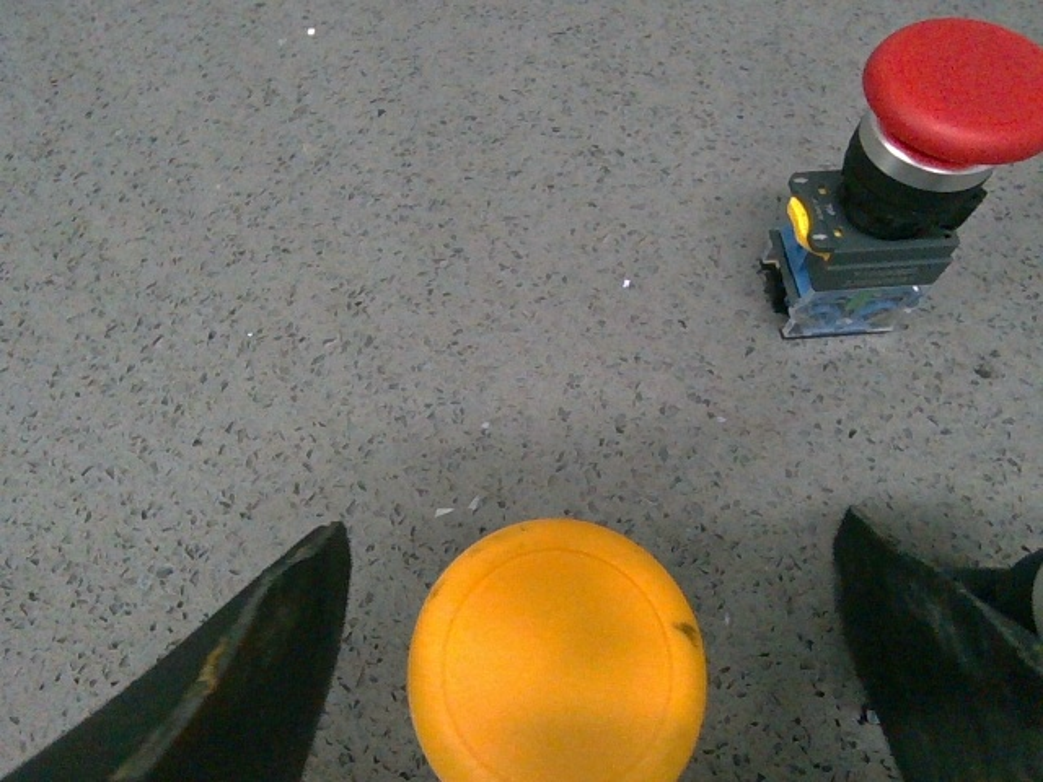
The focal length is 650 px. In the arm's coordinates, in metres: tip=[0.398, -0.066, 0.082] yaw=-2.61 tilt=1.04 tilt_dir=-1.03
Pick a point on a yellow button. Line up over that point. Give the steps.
Yellow button: pixel (558, 657)
Spot straight below the gripper: (577, 537)
Error right in the picture ~ -0.004 m
Error up in the picture ~ -0.020 m
Picture right, in the arm's axes = (cos(yaw), sin(yaw)) = (cos(-2.61), sin(-2.61)) = (-0.862, -0.507)
Picture up, in the arm's axes = (-sin(yaw), cos(yaw)) = (0.507, -0.862)
Move = error right * picture right + error up * picture up = -0.004 * (-0.862, -0.507) + (-0.020) * (0.507, -0.862) = (-0.007, 0.019) m
Goal = tip + move = (0.398, -0.066) + (-0.007, 0.019) = (0.391, -0.047) m
Length of the move = sqrt((-0.007)**2 + 0.019**2) = 0.02025 m
Lined up already (within 0.02 m)? 0.02025 >= 0.02, so no
